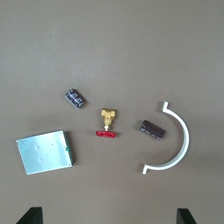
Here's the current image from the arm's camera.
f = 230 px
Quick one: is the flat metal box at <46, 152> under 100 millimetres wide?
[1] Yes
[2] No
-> 2
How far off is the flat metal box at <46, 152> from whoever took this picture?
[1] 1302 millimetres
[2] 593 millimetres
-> 2
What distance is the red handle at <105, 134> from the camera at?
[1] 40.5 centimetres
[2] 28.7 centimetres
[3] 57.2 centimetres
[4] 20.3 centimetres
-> 3
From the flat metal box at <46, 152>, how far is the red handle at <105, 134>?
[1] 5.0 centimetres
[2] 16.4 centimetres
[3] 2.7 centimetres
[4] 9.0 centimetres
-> 2
